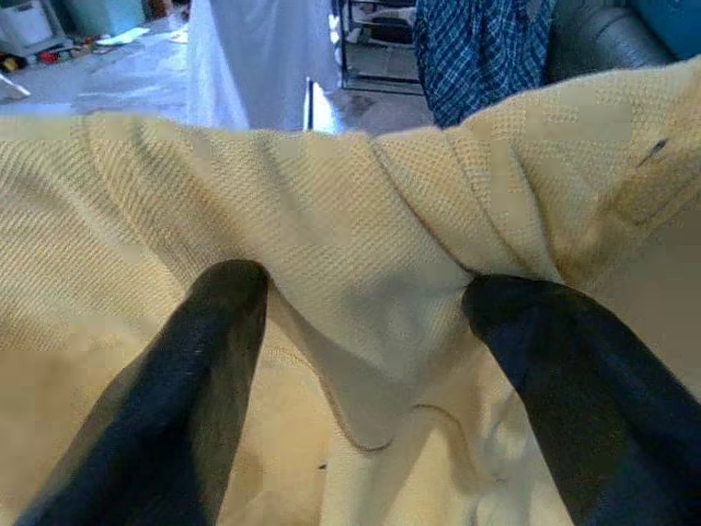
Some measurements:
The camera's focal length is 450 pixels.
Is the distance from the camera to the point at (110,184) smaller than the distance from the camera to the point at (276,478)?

yes

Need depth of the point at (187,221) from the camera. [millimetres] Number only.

86

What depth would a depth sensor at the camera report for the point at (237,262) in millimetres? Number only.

90

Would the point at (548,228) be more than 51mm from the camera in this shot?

yes

